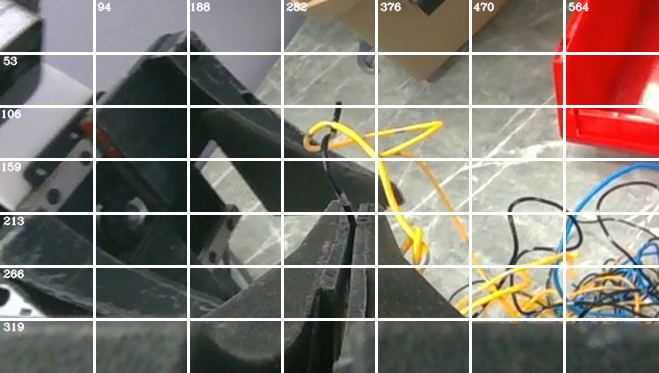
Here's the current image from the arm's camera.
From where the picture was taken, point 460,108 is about 23 inches away.
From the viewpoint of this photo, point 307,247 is 4 inches away.
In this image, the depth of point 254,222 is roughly 28 inches.
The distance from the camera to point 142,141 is 10 inches.
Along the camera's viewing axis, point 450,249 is 21 inches out.
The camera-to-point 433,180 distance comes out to 22 inches.
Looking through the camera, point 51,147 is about 9 inches away.
